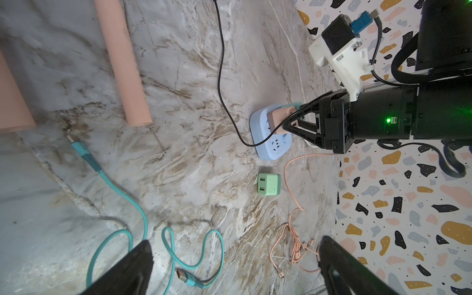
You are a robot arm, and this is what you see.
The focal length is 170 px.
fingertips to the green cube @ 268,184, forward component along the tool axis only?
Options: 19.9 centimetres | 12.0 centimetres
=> 19.9 centimetres
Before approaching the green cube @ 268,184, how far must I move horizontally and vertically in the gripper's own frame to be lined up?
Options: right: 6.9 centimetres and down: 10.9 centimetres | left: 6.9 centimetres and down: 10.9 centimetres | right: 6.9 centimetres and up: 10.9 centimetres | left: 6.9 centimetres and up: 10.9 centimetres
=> right: 6.9 centimetres and down: 10.9 centimetres
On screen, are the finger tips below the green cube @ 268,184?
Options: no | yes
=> yes
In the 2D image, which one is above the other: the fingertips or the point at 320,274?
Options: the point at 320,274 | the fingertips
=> the fingertips
